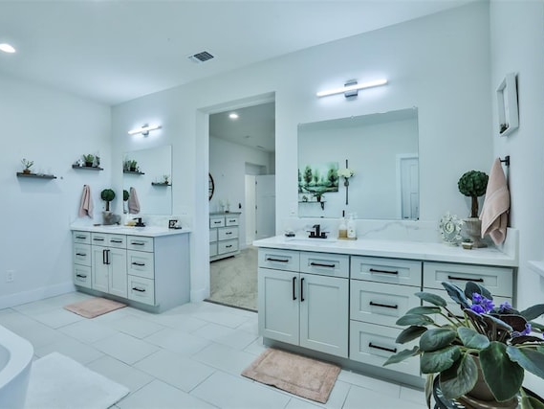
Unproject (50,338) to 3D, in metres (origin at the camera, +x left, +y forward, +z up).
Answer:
(2.05, 2.55, -1.24)

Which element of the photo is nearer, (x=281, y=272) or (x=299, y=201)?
(x=281, y=272)

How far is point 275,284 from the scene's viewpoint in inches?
90.4

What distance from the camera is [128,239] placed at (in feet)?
10.8

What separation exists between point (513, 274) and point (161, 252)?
312 cm

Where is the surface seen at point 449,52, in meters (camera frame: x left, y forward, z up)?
(-1.43, 2.20, 1.23)

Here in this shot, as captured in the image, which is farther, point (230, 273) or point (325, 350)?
point (230, 273)

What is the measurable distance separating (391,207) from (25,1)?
133 inches

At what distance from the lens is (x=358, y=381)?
1.91 meters

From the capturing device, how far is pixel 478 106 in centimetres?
210

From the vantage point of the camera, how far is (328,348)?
206 cm

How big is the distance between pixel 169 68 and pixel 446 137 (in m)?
2.97

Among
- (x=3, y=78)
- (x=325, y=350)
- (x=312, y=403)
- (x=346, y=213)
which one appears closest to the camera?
(x=312, y=403)

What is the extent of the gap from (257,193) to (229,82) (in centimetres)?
503

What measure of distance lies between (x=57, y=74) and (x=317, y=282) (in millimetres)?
3876

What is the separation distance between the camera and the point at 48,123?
3.72 m

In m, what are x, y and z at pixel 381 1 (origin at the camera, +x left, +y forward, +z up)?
(-0.86, 2.13, 1.58)

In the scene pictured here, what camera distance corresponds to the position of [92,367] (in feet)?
6.89

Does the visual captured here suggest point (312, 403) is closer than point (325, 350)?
Yes

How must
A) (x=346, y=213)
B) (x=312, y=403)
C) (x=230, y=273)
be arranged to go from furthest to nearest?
(x=230, y=273)
(x=346, y=213)
(x=312, y=403)

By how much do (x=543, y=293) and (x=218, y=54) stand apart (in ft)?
10.3

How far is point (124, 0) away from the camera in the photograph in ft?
6.99

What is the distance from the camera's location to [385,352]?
6.10 feet
